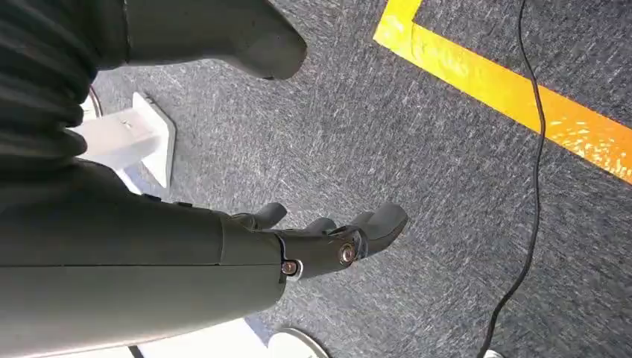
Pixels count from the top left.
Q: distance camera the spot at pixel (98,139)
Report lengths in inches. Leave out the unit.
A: 42.3
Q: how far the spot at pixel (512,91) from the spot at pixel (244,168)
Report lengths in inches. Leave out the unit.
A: 28.0
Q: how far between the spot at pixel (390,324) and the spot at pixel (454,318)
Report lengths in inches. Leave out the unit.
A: 6.7
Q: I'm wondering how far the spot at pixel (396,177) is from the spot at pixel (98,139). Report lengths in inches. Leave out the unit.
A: 39.3
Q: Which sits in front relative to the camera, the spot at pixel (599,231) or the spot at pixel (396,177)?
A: spot at pixel (599,231)
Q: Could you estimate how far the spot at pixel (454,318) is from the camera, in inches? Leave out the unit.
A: 26.1
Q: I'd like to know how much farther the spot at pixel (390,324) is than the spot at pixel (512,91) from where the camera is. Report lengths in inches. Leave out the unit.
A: 11.7
